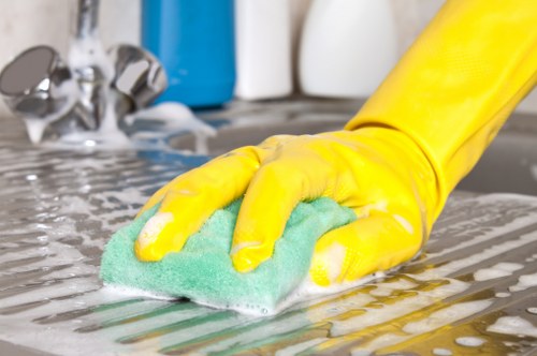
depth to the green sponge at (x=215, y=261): 70.6 cm
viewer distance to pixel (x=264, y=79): 153.6 cm
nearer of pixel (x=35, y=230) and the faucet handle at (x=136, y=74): Pixel (x=35, y=230)
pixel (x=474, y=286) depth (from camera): 75.7 cm
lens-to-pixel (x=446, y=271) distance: 78.4 cm
